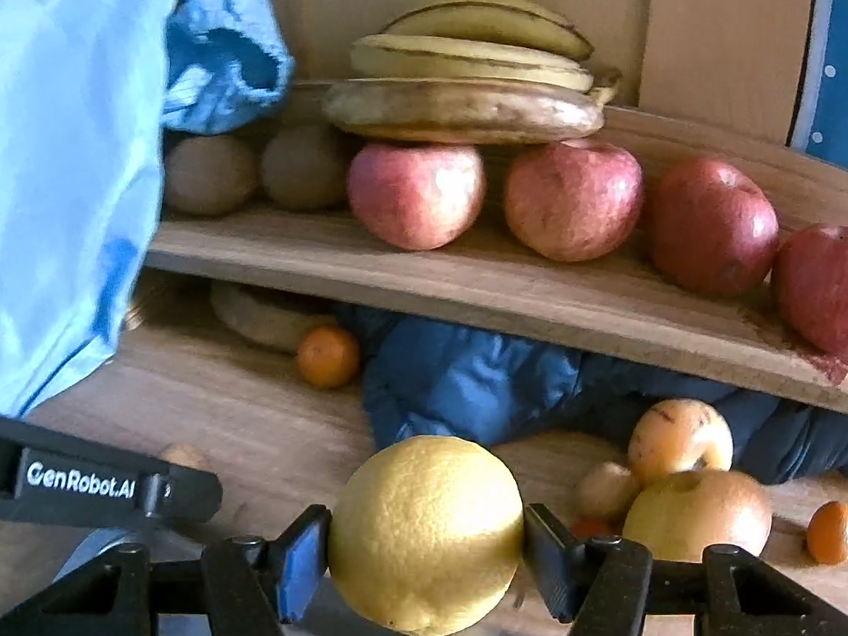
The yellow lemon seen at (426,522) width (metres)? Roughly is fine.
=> Approximately 0.05 m.
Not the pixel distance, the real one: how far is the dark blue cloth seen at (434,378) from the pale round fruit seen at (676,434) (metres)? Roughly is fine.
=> That's roughly 0.11 m.
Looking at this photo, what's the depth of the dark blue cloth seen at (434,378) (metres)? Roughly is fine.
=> It's about 0.24 m away.
